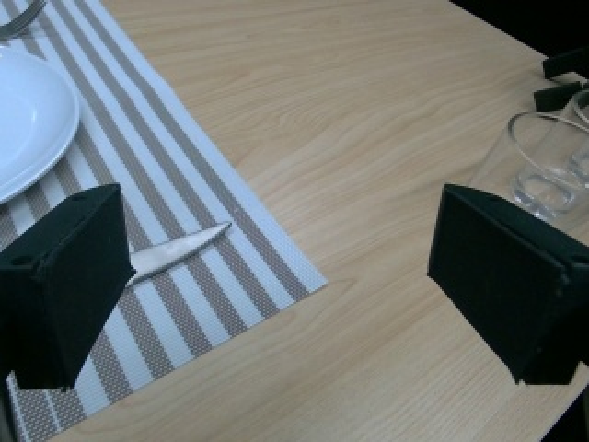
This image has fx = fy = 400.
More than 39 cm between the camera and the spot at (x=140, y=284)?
No.

